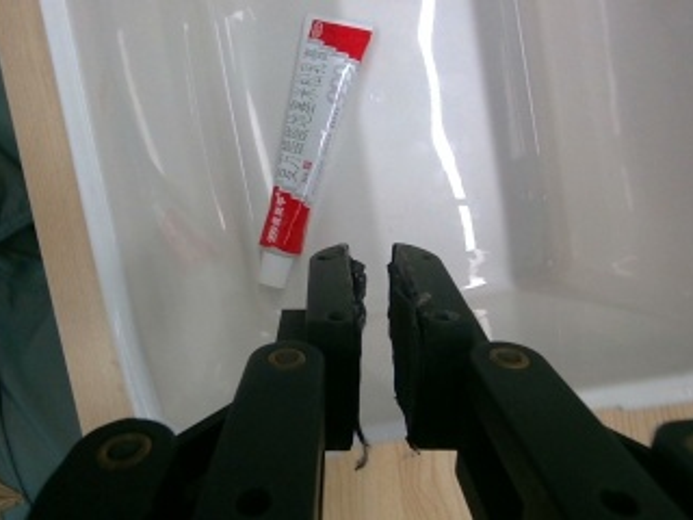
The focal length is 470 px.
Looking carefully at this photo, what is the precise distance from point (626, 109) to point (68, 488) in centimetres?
26.9

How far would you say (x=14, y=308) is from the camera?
1.122ft

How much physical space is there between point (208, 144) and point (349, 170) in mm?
73

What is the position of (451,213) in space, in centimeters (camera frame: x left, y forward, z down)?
(-5.4, 24.4, -2.4)

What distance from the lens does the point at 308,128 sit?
9.44 inches

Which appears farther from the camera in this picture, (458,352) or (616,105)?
(616,105)

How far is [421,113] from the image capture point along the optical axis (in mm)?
239

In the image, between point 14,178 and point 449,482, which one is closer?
point 449,482

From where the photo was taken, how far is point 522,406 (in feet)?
0.210

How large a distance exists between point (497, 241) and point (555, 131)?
6.2cm

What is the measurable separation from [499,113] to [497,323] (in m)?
0.106

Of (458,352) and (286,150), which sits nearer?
(458,352)

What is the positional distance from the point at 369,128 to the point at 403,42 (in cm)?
4.6

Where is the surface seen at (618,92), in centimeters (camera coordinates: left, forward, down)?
(-13.4, 23.6, -8.3)

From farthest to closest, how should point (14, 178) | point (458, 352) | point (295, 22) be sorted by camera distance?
point (14, 178) > point (295, 22) > point (458, 352)

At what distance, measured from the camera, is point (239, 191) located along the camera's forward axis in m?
0.242

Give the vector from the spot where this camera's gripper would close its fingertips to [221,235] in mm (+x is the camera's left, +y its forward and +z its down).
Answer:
(68, 123, -21)

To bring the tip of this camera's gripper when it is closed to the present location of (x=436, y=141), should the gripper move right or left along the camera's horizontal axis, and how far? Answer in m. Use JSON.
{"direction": "right", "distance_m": 0.040}

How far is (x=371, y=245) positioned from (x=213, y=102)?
0.109 meters

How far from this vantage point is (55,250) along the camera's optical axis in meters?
0.248

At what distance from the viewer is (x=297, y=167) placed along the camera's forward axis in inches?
9.45

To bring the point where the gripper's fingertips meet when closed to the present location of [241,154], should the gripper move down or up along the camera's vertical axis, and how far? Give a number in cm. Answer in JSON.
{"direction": "up", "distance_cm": 6.3}

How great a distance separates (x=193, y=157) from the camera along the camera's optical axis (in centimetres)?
23.1

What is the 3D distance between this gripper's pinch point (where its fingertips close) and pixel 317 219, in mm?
137

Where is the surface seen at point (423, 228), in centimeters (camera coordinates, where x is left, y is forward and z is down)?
(-4.0, 24.5, -1.6)

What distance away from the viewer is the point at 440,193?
0.797 feet

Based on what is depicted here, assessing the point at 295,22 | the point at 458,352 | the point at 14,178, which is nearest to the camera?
the point at 458,352
